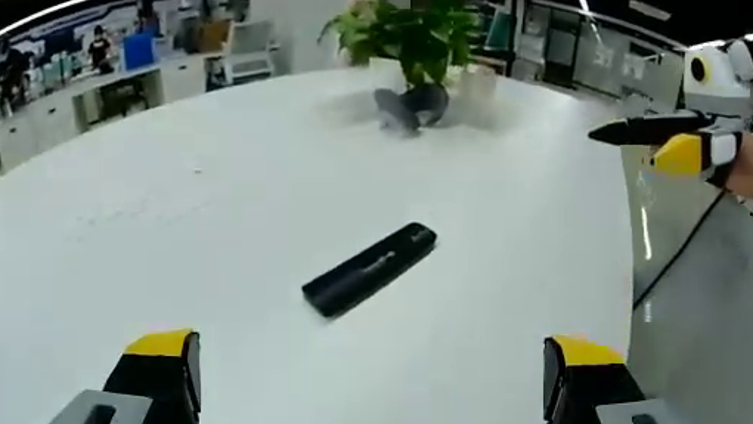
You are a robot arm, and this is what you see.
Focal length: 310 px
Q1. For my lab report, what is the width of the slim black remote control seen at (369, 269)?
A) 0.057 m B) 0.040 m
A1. B

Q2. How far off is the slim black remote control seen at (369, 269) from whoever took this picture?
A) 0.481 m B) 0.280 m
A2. B

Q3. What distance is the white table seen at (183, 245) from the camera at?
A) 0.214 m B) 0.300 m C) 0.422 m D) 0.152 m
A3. B

